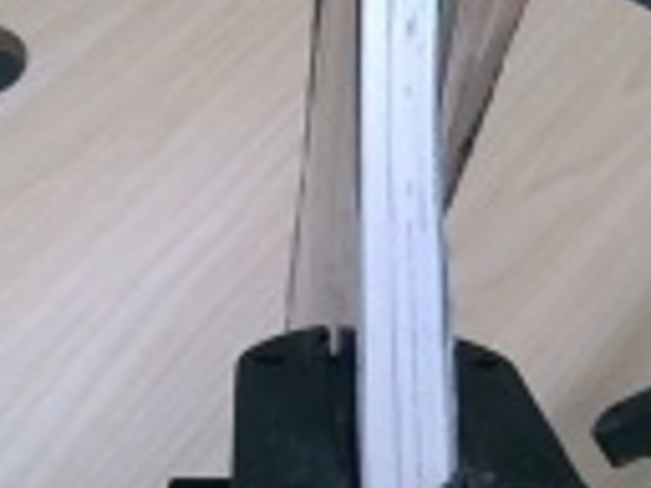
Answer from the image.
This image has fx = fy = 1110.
Input: The surface at 89,200 is how far from the camera, in cm? Roughly is fine.
Output: ~51 cm
Input: Compute the depth of the surface at 556,68 in camera coordinates. In cm, please. Roughly is fine.
Output: ~58 cm
Input: What is the depth value of the surface at 170,261, in cm? Roughly is fine.
Output: ~50 cm
Input: Compare the depth of the surface at 506,180 and the surface at 78,449. Which is farther?
Output: the surface at 506,180
Input: What distance separates the surface at 175,271 from the camera, in cm? Roughly is fine.
Output: ~49 cm
Input: Are the camera and the surface at 58,419 separated by more than 30 cm? Reply YES or NO.
Output: YES
Input: The surface at 556,68 is how far from the surface at 89,200, in cm? Roughly is fine.
Output: ~24 cm
